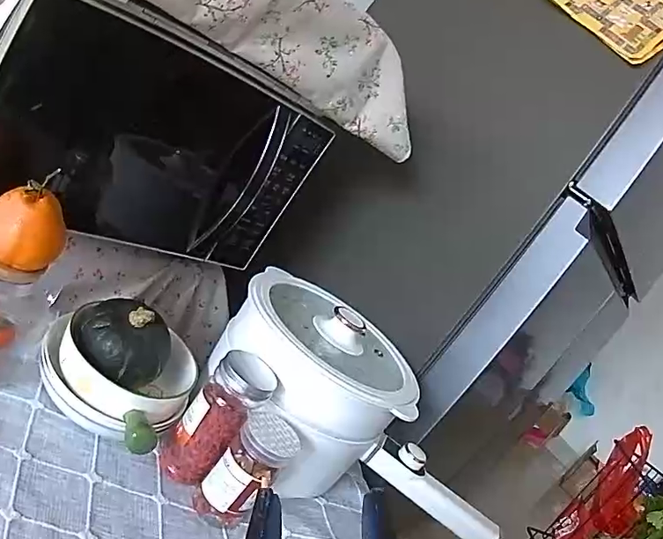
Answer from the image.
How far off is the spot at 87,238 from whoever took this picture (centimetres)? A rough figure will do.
Roughly 64 centimetres from the viewpoint.

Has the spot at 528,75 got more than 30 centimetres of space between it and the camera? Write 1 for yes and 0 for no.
1

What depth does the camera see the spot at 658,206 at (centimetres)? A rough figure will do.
Depth: 83 centimetres.

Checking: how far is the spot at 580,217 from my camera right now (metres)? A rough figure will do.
Around 0.70 metres.

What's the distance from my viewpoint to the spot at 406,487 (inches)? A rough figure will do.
Roughly 24 inches from the viewpoint.

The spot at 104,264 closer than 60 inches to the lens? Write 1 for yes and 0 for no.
1

